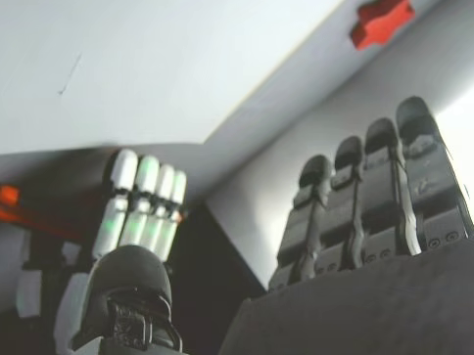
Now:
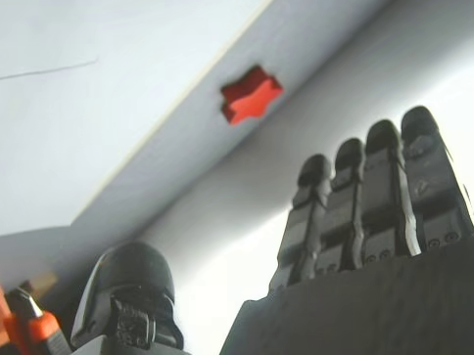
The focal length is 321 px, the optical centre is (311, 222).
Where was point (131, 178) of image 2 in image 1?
[258, 102]
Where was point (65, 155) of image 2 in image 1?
[224, 65]
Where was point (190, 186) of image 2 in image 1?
[295, 121]
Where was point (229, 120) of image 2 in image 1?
[356, 45]
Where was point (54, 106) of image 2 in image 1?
[236, 8]
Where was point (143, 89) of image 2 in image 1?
out of view
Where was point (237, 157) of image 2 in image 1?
[345, 92]
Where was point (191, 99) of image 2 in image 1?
[332, 17]
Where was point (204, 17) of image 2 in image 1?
out of view
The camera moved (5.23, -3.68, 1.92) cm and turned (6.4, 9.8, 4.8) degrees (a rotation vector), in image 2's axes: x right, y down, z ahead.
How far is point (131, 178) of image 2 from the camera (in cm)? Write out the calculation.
Same point in image 1: (258, 102)
Lens distortion: small
Without the rotation = (258, 102) rotated by (-6.4, -9.8, -4.8) degrees = (194, 144)
Parallax in x = 194 - 131 = 63 px
Pixels from centre = 194 - 311 = -117 px
Depth = (focal length * move right - pixels from centre * move ahead) / parallax = (321 * 5.23 - (-117) * 1.92) / 63 = (1678.83 - (-224.64)) / 63 = 1903.47 / 63 = 30.2 cm
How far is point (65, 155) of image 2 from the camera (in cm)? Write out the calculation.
Same point in image 1: (224, 65)
Lens distortion: small
Without the rotation = (224, 65) rotated by (-6.4, -9.8, -4.8) degrees = (155, 109)
Parallax in x = 155 - 65 = 90 px
Pixels from centre = 155 - 311 = -156 px
Depth = (focal length * move right - pixels from centre * move ahead) / parallax = (321 * 5.23 - (-156) * 1.92) / 90 = (1678.83 - (-299.52)) / 90 = 1978.35 / 90 = 22.0 cm
